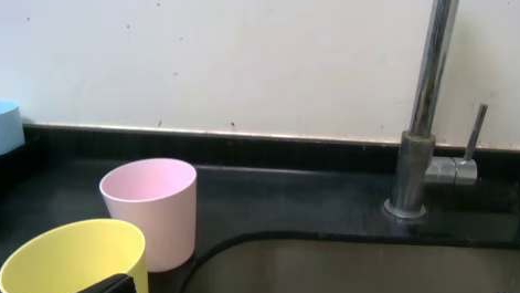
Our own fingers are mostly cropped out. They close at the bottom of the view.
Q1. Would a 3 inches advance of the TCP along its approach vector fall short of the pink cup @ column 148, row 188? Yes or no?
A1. yes

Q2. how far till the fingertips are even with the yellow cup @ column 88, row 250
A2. 9.8 centimeters

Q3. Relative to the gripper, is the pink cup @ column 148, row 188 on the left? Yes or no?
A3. yes

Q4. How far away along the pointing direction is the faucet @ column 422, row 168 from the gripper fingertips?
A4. 24.9 centimeters

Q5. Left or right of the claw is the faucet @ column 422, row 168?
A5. right

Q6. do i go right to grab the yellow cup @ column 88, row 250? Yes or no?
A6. no

